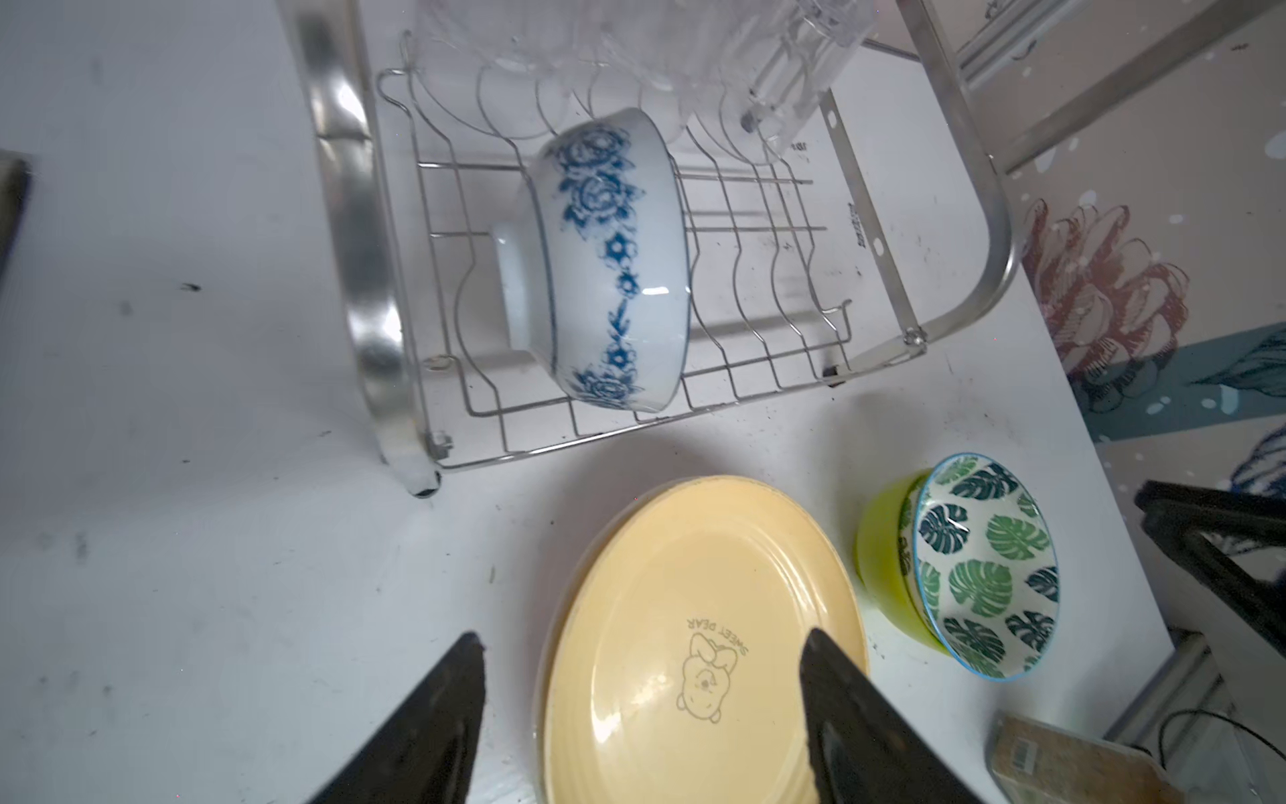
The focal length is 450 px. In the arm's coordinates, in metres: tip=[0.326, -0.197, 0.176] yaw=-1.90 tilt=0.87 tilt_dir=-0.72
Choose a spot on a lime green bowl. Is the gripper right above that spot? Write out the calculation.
Lime green bowl: at (877, 565)
Spot straight below the gripper: (504, 593)
Gap right in the picture ≈ 0.234 m
Gap up in the picture ≈ 0.011 m
Picture right, in the arm's axes = (cos(yaw), sin(yaw)) = (cos(-1.90), sin(-1.90)) = (-0.323, -0.946)
Picture up, in the arm's axes = (-sin(yaw), cos(yaw)) = (0.946, -0.323)
Move = gap right · picture right + gap up · picture up = 0.234 · (-0.323, -0.946) + 0.011 · (0.946, -0.323) = (-0.065, -0.225) m
Goal = tip + move = (0.326, -0.197) + (-0.065, -0.225) = (0.261, -0.422) m
Distance to move = √((-0.065)² + (-0.225)²) = 0.234 m
Lined up (within 0.02 m)? 0.234 ≥ 0.02, so no
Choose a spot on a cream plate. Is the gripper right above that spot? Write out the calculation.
Cream plate: at (712, 584)
Spot straight below the gripper: (504, 593)
Gap right in the picture ≈ 0.114 m
Gap up in the picture ≈ 0.003 m
Picture right, in the arm's axes = (cos(yaw), sin(yaw)) = (cos(-1.90), sin(-1.90)) = (-0.323, -0.946)
Picture up, in the arm's axes = (-sin(yaw), cos(yaw)) = (0.946, -0.323)
Move = gap right · picture right + gap up · picture up = 0.114 · (-0.323, -0.946) + 0.003 · (0.946, -0.323) = (-0.034, -0.109) m
Goal = tip + move = (0.326, -0.197) + (-0.034, -0.109) = (0.292, -0.306) m
Distance to move = √((-0.034)² + (-0.109)²) = 0.114 m
Lined up (within 0.02 m)? 0.114 ≥ 0.02, so no
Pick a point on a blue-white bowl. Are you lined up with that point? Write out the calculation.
Blue-white bowl: at (591, 238)
Spot straight below the gripper: (504, 593)
Gap right in the picture ≈ -0.006 m (measured in the arm's xy plane; from this camera angle, the point appears right of the landing spot)
Gap up in the picture ≈ 0.108 m
Picture right, in the arm's axes = (cos(yaw), sin(yaw)) = (cos(-1.90), sin(-1.90)) = (-0.323, -0.946)
Picture up, in the arm's axes = (-sin(yaw), cos(yaw)) = (0.946, -0.323)
Move = gap right · picture right + gap up · picture up = -0.006 · (-0.323, -0.946) + 0.108 · (0.946, -0.323) = (0.104, -0.029) m
Goal = tip + move = (0.326, -0.197) + (0.104, -0.029) = (0.430, -0.226) m
Distance to move = √(0.104² + (-0.029)²) = 0.108 m
Lined up (within 0.02 m)? 0.108 ≥ 0.02, so no
